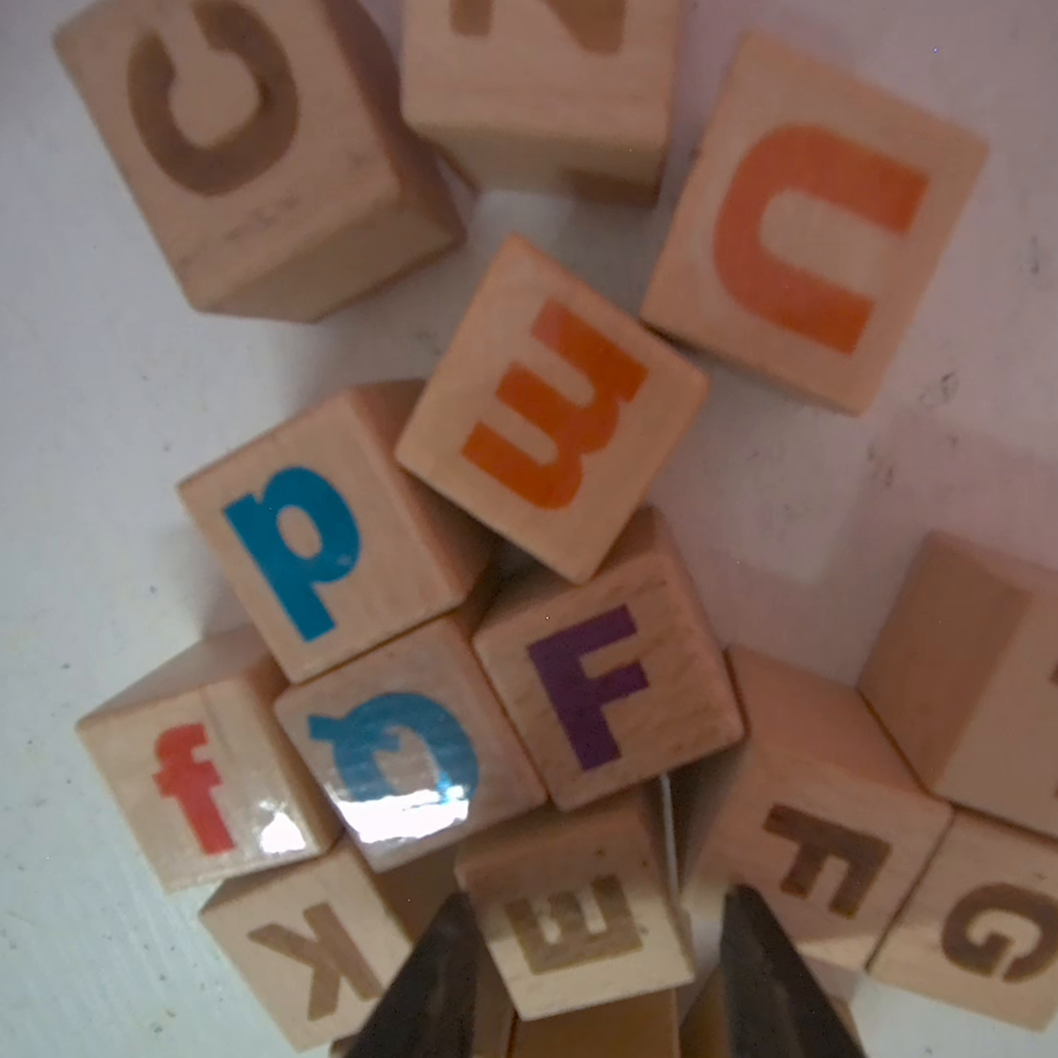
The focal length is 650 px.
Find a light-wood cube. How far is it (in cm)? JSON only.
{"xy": [832, 178], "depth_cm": 7.1}
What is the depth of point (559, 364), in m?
0.078
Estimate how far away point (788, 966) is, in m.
0.077
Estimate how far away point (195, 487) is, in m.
0.085
